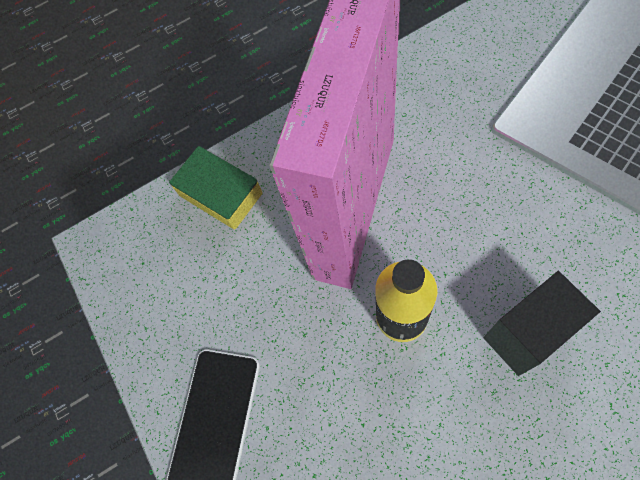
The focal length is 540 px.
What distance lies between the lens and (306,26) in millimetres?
1650

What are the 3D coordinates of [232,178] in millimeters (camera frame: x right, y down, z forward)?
(-114, -80, 706)

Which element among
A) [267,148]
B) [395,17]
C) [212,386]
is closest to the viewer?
[395,17]

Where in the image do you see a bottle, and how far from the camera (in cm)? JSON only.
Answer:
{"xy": [404, 300], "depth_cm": 52.1}

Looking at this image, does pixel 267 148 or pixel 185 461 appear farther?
pixel 267 148

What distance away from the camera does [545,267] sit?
0.661 metres

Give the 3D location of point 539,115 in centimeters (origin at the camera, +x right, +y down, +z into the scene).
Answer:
(29.3, -16.6, 72.5)

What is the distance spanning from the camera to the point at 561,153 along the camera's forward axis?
2.300ft

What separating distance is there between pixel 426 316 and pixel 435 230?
0.170 meters

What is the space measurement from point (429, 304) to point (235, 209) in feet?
0.934

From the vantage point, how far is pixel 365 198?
605 millimetres

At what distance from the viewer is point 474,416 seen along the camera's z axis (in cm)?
60.8

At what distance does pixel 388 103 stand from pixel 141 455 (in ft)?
3.369

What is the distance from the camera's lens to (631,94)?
72.1 cm

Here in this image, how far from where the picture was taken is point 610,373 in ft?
1.999

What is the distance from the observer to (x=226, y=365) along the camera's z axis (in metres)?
0.649

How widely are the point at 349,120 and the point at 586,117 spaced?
1.469 ft
